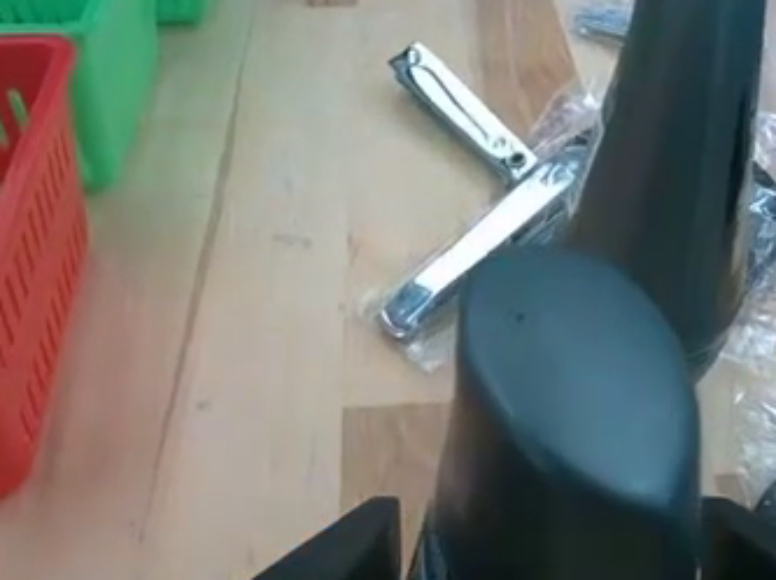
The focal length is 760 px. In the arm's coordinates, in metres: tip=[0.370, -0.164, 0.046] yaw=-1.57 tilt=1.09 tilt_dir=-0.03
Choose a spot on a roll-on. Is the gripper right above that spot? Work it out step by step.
Roll-on: pixel (562, 532)
Where the gripper would land: (561, 530)
Offset right in the picture: about -0.006 m
Offset up in the picture: about -0.024 m
Picture right, in the arm's axes = (cos(yaw), sin(yaw)) = (cos(-1.57), sin(-1.57)) = (0.001, -1.000)
Picture up, in the arm's axes = (-sin(yaw), cos(yaw)) = (1.000, 0.001)
Move = offset right * picture right + offset up * picture up = -0.006 * (0.001, -1.000) + (-0.024) * (1.000, 0.001) = (-0.024, 0.006) m
New position = tip + move = (0.370, -0.164) + (-0.024, 0.006) = (0.346, -0.158) m
Distance to move = sqrt((-0.024)^2 + 0.006^2) = 0.025 m
Lined up (within 0.02 m)? 0.025 >= 0.02, so no
